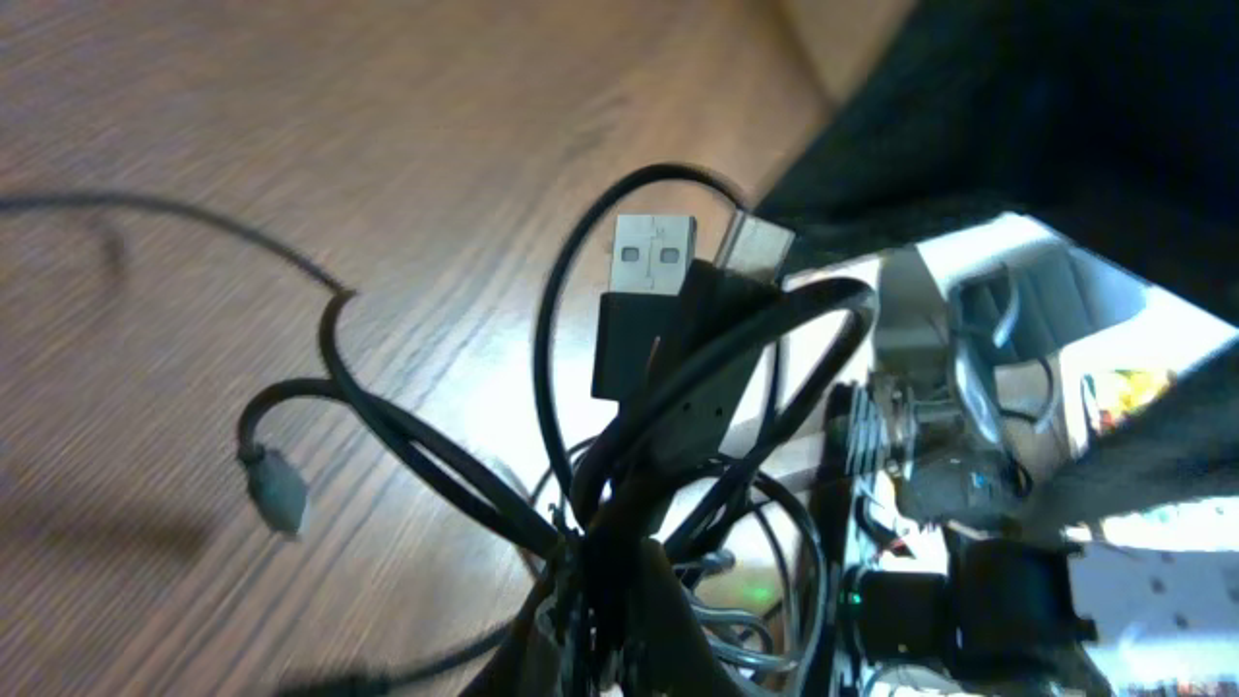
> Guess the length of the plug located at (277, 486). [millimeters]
28 mm
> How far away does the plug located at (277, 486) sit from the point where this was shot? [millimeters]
207 mm
